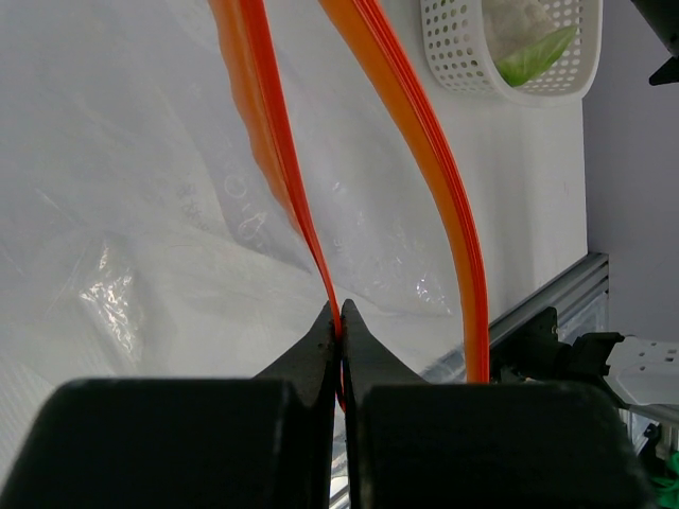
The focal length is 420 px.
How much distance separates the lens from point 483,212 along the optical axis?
0.52 metres

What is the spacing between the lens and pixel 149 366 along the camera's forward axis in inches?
11.78

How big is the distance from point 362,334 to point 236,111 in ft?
0.84

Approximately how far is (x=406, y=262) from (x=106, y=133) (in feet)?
0.98

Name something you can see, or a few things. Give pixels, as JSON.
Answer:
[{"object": "zipper", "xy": [271, 159]}]

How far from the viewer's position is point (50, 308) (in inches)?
10.20

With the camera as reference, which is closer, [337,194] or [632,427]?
[337,194]

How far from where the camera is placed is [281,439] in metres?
0.04

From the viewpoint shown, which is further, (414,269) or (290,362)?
(414,269)

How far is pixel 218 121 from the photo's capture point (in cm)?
30.9

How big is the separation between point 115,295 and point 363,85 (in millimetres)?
275

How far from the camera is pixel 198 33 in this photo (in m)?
0.29

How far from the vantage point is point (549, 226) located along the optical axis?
623 millimetres

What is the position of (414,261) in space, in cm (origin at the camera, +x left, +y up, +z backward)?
(-8.0, -1.0, -45.2)

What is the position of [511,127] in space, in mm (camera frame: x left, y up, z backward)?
(-223, 161, -536)

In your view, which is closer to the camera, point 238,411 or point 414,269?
point 238,411

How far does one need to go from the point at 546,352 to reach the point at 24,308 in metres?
0.57

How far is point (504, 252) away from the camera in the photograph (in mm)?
559
